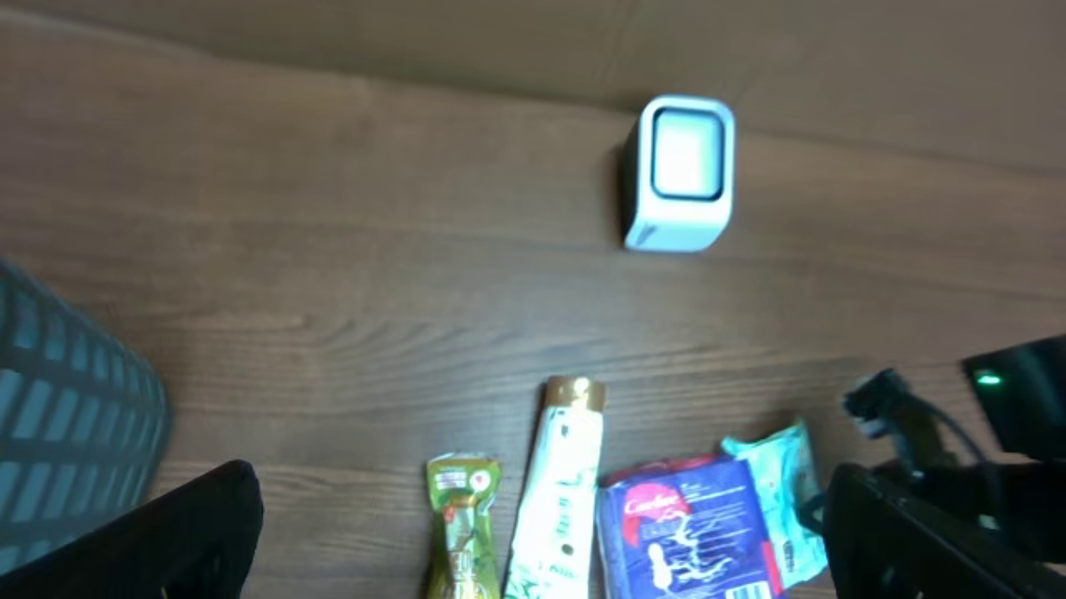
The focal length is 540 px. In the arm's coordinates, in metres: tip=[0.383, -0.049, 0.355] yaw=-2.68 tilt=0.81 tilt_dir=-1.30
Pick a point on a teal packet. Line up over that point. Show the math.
Teal packet: at (778, 458)
Where the gripper would land: (447, 488)
Offset right in the picture ≈ 0.282 m
Offset up in the picture ≈ 0.026 m
Picture right, in the arm's axes = (cos(yaw), sin(yaw)) = (cos(-2.68), sin(-2.68)) = (-0.895, -0.445)
Picture up, in the arm's axes = (-sin(yaw), cos(yaw)) = (0.445, -0.895)
Move = offset right * picture right + offset up * picture up = 0.282 * (-0.895, -0.445) + 0.026 * (0.445, -0.895) = (-0.241, -0.149) m
Target = tip + move = (0.383, -0.049) + (-0.241, -0.149) = (0.142, -0.198) m
Length of the move = sqrt((-0.241)^2 + (-0.149)^2) = 0.283 m
Already lined up (within 0.02 m)? 0.283 >= 0.02, so no
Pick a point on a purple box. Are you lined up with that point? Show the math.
Purple box: at (687, 546)
Where the gripper would land: (447, 488)
Offset right in the picture ≈ 0.174 m
Offset up in the picture ≈ -0.040 m
Picture right, in the arm's axes = (cos(yaw), sin(yaw)) = (cos(-2.68), sin(-2.68)) = (-0.895, -0.445)
Picture up, in the arm's axes = (-sin(yaw), cos(yaw)) = (0.445, -0.895)
Move = offset right * picture right + offset up * picture up = 0.174 * (-0.895, -0.445) + (-0.040) * (0.445, -0.895) = (-0.174, -0.042) m
Target = tip + move = (0.383, -0.049) + (-0.174, -0.042) = (0.209, -0.091) m
Length of the move = sqrt((-0.174)^2 + (-0.042)^2) = 0.179 m
Lined up (within 0.02 m)? 0.179 >= 0.02, so no
